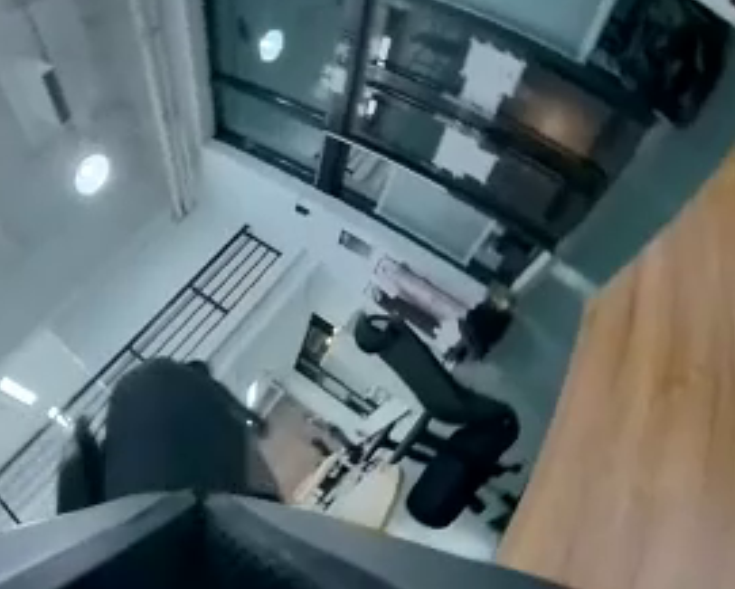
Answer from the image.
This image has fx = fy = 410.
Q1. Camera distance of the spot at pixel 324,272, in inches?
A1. 219.5 inches from the camera.

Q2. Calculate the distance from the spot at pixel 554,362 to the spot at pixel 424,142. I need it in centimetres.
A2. ~225.1 centimetres

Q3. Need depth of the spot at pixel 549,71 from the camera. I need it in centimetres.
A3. Somewhere near 300.4 centimetres.

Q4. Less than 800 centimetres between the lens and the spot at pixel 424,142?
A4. Yes.

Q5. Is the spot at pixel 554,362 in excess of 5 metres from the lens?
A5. No.

